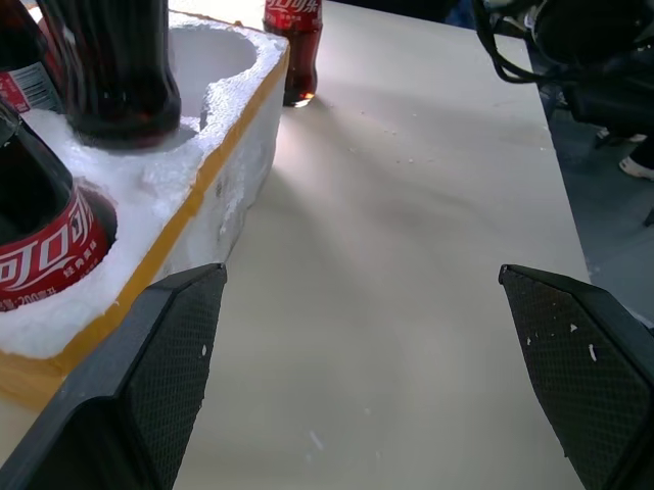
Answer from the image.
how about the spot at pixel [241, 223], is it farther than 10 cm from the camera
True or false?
True
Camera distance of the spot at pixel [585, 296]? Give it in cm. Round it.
7 cm
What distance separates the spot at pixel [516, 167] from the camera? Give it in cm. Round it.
37 cm
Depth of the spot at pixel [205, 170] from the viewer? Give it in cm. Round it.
18 cm
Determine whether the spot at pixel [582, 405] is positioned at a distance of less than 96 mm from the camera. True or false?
True
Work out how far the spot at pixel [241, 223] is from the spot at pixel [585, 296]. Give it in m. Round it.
0.22 m
